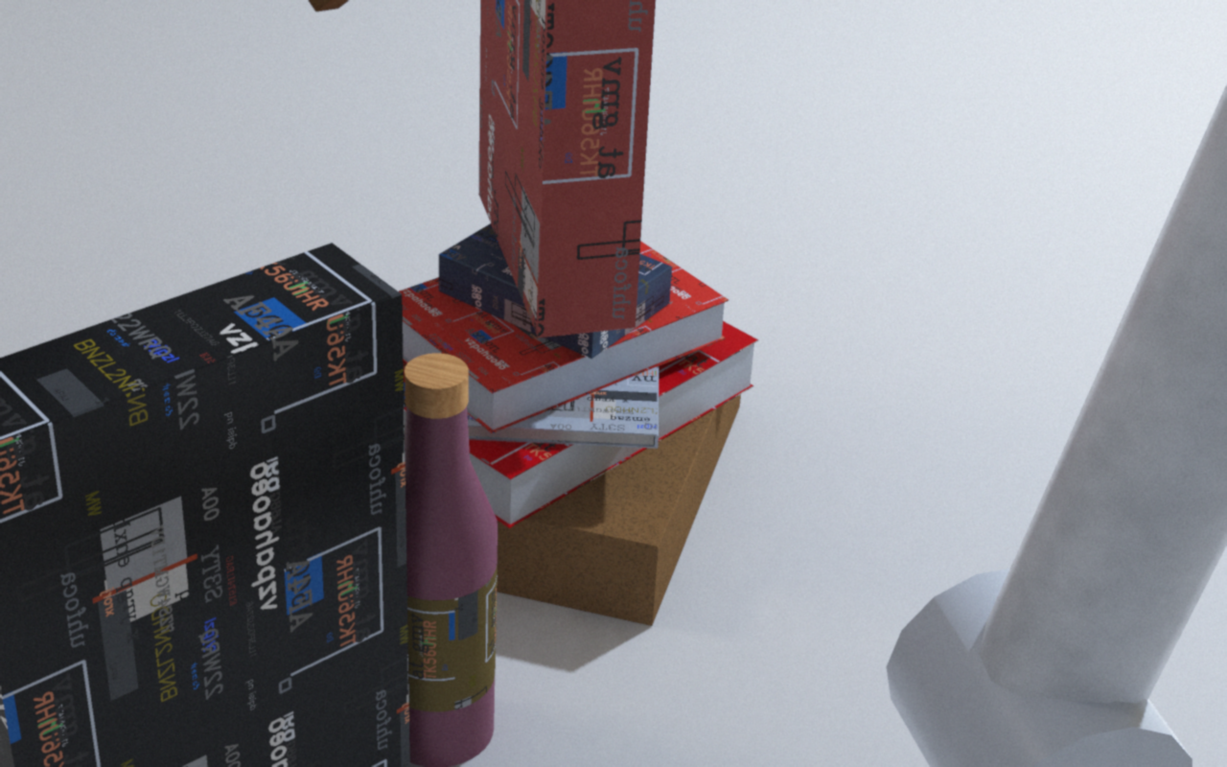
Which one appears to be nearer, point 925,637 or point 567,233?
point 925,637

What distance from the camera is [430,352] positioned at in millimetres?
1127

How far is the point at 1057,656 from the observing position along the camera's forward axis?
0.827 metres

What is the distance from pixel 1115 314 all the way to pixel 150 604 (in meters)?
0.837

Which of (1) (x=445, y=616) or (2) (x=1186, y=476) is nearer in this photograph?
(2) (x=1186, y=476)

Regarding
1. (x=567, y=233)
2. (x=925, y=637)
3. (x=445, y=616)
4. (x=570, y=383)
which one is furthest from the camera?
(x=570, y=383)

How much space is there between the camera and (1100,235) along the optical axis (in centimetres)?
153.3

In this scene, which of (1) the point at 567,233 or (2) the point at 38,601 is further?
(1) the point at 567,233

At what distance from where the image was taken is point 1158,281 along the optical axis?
2.506ft

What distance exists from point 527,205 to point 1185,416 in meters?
0.421

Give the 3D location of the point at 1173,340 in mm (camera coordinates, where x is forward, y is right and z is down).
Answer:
(757, 217, -17)

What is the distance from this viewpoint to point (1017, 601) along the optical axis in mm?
840

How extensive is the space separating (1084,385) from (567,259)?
1.536ft

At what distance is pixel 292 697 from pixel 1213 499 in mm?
429

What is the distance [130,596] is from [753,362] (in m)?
0.622

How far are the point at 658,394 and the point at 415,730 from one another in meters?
0.250

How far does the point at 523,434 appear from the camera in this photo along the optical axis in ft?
3.635

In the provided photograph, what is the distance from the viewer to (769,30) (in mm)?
1830

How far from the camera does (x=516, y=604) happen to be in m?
1.136

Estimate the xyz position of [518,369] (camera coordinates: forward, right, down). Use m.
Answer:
(1.100, -0.054, -0.008)

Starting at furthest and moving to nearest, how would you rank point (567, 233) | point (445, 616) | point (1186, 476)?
point (567, 233) → point (445, 616) → point (1186, 476)

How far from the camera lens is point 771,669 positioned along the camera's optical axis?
110.0cm

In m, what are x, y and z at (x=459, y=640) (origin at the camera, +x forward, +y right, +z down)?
(0.979, -0.077, 0.129)
